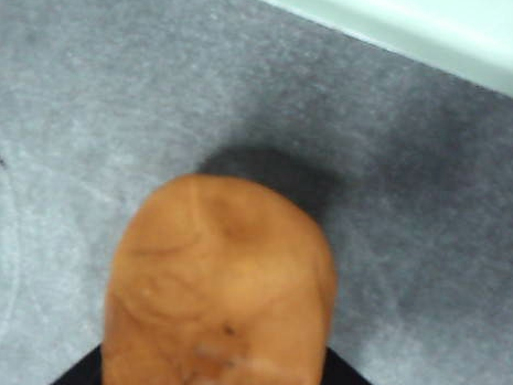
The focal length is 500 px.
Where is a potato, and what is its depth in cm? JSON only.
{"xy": [215, 323], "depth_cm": 8.9}
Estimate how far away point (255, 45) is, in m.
0.122
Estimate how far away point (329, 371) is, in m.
0.100
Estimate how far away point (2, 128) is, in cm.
14.3
